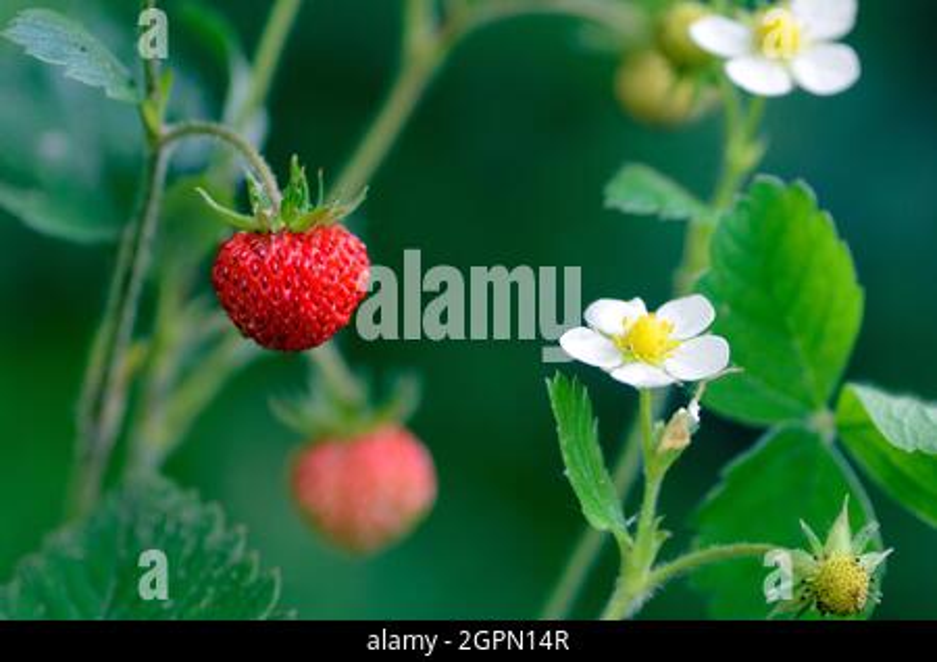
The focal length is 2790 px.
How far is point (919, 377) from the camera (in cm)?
34.9
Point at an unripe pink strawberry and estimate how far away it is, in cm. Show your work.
Position in the image: (365, 486)
Edge pixels: (294, 496), (434, 477)
Size in pixels = sqrt((434 - 294)^2 + (496 - 477)^2) = 141 px
Actual size: about 1.4 cm
Distance = focal length * actual size / size in pixels = 2790 * 1.4 / 141 = 27.7 cm
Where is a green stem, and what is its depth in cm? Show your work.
Position in the image: (117, 348)
Edge pixels: (76, 515), (159, 148)
Size in pixels = sqrt((159 - 76)^2 + (515 - 148)^2) = 376 px
Actual size: about 3.3 cm
Distance = focal length * actual size / size in pixels = 2790 * 3.3 / 376 = 24.5 cm
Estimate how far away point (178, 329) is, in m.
0.258
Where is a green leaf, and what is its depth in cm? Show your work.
Position in the image: (781, 304)
Edge pixels: (779, 182), (781, 421)
Size in pixels = sqrt((781 - 779)^2 + (421 - 182)^2) = 239 px
Actual size: about 2.0 cm
Distance = focal length * actual size / size in pixels = 2790 * 2.0 / 239 = 23.3 cm
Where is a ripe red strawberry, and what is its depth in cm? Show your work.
Position in the image: (290, 265)
Edge pixels: (294, 157), (294, 350)
Size in pixels = 350 - 157 = 193 px
Actual size: about 1.5 cm
Distance = focal length * actual size / size in pixels = 2790 * 1.5 / 193 = 21.7 cm
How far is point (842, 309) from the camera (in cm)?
23.7
